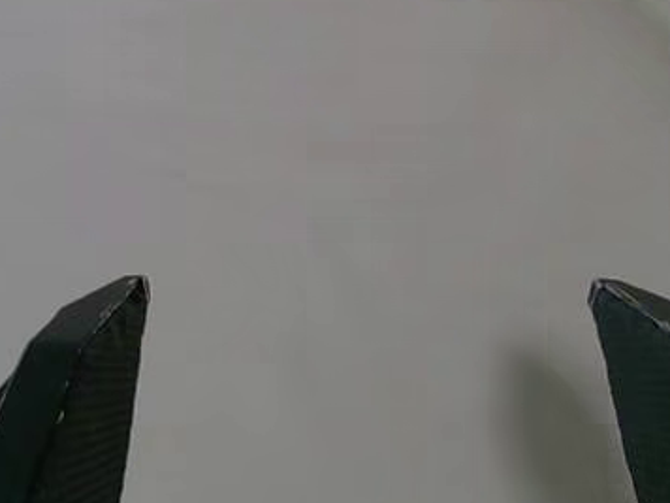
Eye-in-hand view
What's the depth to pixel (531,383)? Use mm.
148 mm
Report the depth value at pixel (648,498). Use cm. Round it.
10 cm
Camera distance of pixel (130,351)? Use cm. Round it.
10 cm
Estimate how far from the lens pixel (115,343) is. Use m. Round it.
0.10 m
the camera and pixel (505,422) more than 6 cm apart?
yes
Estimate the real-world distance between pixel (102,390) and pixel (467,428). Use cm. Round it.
8 cm
